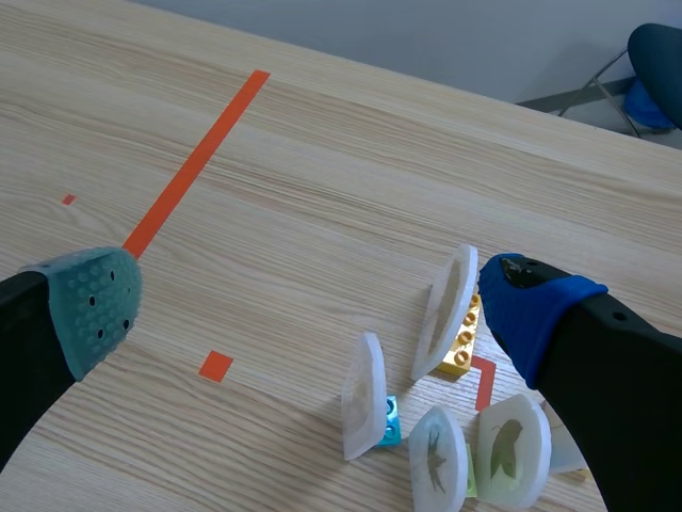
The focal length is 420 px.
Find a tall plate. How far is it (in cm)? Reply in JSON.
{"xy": [451, 298], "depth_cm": 27.6}
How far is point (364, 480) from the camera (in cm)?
28.8
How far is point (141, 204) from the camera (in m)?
0.388
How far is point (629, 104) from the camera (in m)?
1.469
